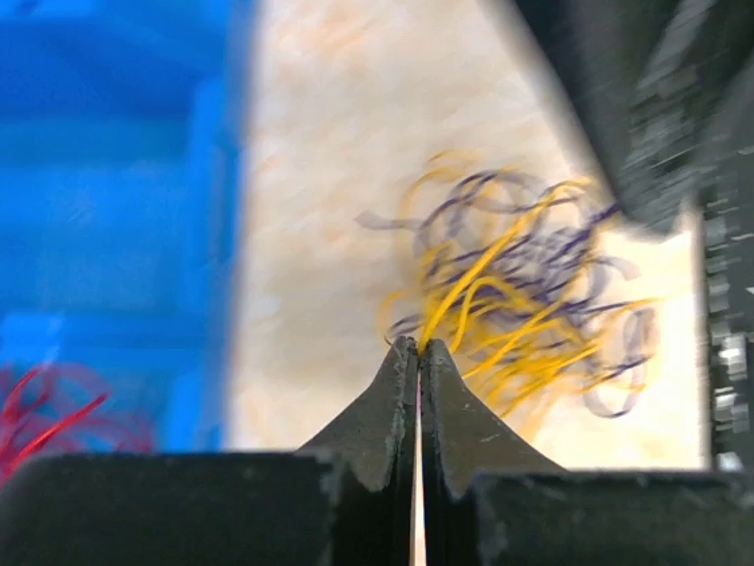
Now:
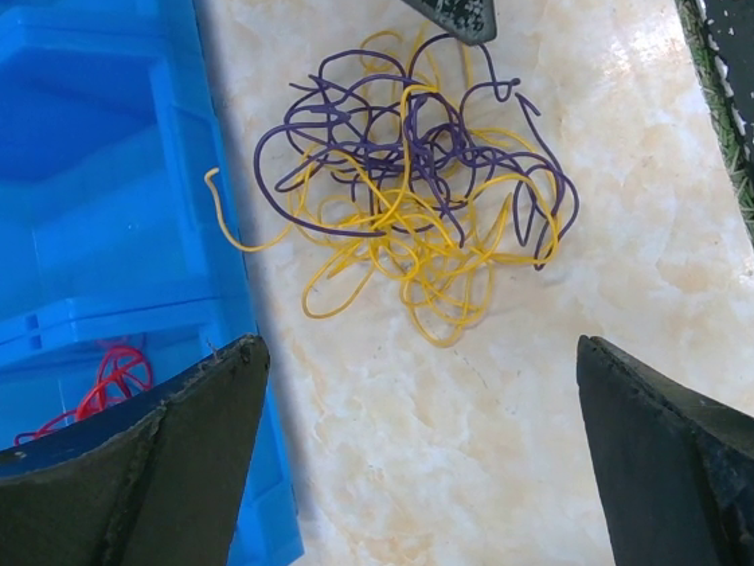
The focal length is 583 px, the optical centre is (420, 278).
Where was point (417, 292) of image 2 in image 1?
hidden
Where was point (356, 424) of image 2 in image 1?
hidden
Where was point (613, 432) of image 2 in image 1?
on the gripper
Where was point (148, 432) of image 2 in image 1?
on the gripper
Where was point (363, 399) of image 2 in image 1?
hidden
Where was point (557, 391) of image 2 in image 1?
hidden
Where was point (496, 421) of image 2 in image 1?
hidden
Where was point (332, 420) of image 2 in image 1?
hidden
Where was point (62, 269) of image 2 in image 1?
out of view
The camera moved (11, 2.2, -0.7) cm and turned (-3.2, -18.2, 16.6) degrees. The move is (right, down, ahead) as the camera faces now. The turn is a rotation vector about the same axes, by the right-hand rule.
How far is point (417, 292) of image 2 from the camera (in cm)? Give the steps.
Match in image 1: hidden, so can't triangulate
Depth by eye: about 32.4 cm
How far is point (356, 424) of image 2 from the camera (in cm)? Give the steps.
Match in image 1: hidden, so can't triangulate
Depth by eye: about 34.2 cm
